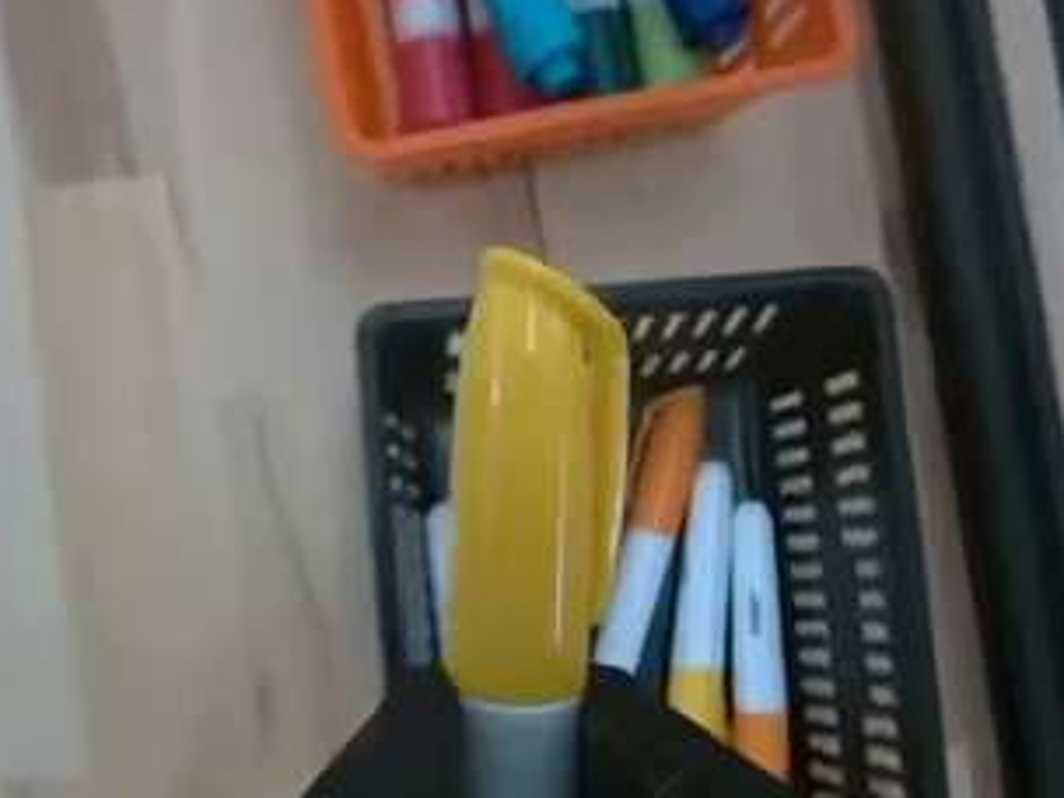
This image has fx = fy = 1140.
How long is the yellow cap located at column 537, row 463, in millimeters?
38 mm
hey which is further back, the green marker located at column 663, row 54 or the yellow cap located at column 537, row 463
The green marker
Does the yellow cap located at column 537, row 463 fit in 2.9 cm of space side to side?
Yes
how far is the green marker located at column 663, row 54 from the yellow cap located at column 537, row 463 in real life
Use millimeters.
212 mm
